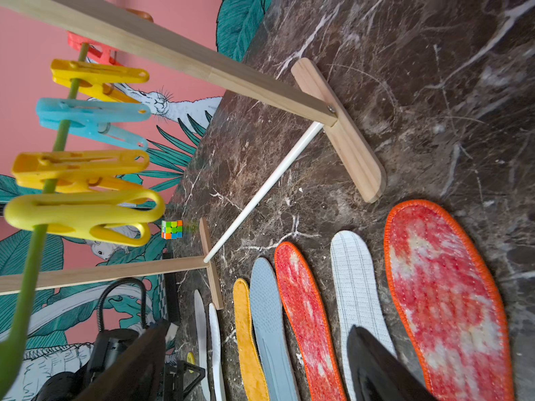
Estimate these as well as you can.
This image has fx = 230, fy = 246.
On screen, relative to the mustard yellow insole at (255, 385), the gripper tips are higher.
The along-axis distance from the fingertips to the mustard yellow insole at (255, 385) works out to 17 cm.
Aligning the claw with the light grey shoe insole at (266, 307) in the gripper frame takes 2 cm right and 22 cm down.
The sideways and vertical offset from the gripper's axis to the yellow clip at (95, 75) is 11 cm left and 9 cm up.
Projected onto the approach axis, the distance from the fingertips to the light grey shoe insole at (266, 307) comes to 21 cm.
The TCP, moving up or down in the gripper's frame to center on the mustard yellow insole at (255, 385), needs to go 35 cm down.
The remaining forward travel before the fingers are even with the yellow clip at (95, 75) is 11 cm.
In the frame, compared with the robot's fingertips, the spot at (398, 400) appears lower.
